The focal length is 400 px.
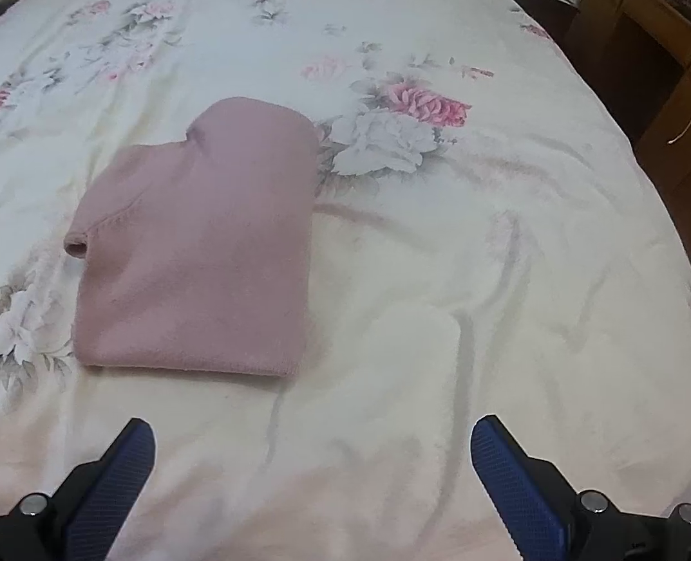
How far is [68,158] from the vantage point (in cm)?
43.6

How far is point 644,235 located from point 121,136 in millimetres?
768

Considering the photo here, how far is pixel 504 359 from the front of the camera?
1.146 ft

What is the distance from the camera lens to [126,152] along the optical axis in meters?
0.389

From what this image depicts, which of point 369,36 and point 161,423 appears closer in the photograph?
point 161,423

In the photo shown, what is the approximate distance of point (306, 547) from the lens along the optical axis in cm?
26.8

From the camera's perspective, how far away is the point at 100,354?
11.73 inches

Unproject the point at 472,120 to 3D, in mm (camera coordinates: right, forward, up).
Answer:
(184, 515, 230)

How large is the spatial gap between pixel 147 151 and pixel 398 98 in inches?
13.76

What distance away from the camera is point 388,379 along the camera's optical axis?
0.334 m

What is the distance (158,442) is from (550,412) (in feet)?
1.187

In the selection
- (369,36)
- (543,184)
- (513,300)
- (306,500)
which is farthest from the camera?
(369,36)

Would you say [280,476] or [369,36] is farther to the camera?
[369,36]

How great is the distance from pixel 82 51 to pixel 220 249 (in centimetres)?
70.4

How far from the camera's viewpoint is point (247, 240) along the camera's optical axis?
0.327 metres

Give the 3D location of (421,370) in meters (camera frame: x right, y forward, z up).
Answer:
(0.068, 0.339, -0.078)

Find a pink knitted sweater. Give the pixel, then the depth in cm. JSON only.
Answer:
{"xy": [202, 249], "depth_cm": 32.1}

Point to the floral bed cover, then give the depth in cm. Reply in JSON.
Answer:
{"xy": [473, 287], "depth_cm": 38.3}

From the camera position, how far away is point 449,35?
0.668 metres
